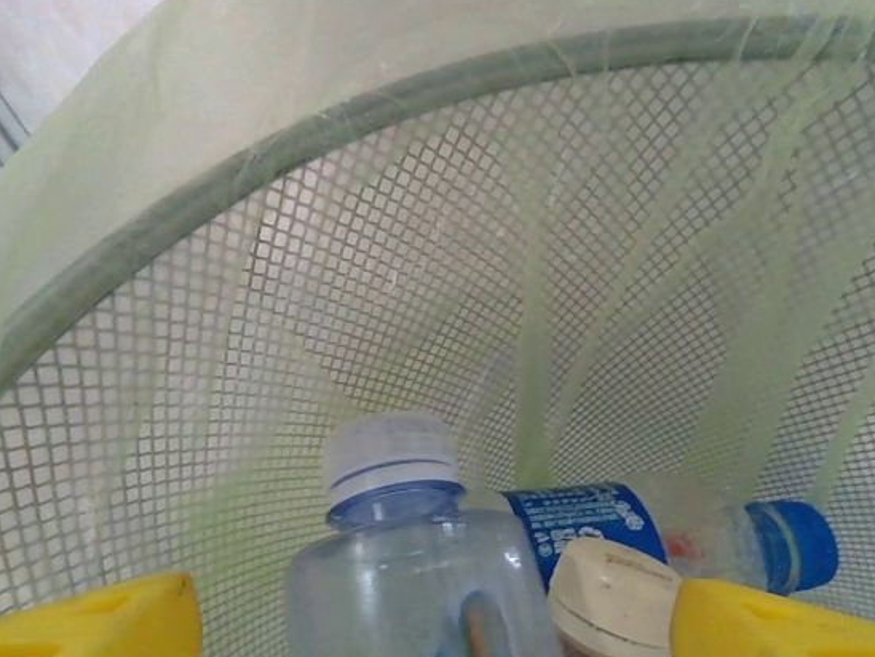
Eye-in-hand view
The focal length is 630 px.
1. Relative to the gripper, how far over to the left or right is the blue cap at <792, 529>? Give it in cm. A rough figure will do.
12 cm to the right
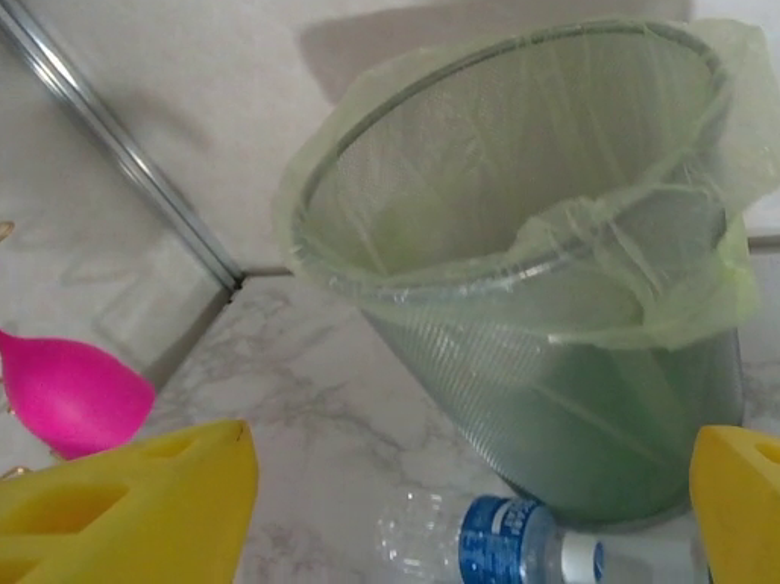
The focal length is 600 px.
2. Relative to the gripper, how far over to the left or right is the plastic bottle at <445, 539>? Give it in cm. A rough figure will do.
2 cm to the left
